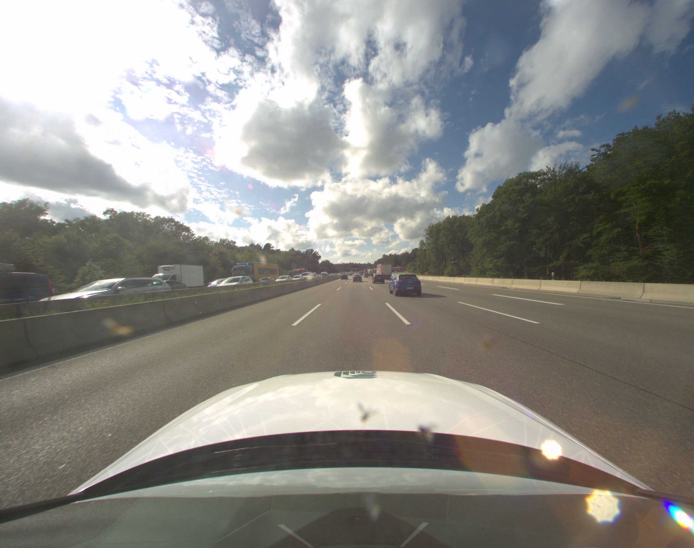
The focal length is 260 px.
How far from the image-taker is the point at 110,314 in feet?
22.1

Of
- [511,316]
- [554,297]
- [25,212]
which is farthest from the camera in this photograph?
[25,212]

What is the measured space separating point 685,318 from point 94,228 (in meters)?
106

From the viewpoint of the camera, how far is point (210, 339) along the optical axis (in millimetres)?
6261

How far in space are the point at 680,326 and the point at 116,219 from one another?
3990 inches

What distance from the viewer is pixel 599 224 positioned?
4031 centimetres

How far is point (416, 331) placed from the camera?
6.78m

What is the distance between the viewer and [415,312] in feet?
32.6

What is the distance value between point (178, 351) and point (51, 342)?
258 cm

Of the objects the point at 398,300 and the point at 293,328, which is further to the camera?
the point at 398,300

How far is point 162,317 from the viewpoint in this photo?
27.8ft

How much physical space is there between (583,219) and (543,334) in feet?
189

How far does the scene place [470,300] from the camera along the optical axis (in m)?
13.6

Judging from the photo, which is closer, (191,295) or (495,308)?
(495,308)

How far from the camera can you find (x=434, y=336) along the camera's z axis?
6.16 meters

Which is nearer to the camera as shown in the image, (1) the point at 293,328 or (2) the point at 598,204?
(1) the point at 293,328

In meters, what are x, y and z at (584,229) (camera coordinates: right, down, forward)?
(39.05, -7.13, 43.68)

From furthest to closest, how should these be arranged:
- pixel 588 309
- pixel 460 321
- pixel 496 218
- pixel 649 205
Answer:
pixel 496 218 > pixel 649 205 > pixel 588 309 > pixel 460 321

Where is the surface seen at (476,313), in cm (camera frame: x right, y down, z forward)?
(454, 148, 941)

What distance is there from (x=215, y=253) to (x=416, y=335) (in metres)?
76.7

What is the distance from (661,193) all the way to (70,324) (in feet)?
200

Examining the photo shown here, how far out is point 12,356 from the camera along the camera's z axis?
4701 millimetres

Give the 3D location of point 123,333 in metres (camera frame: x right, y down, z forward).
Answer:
(-6.02, 1.59, 6.85)
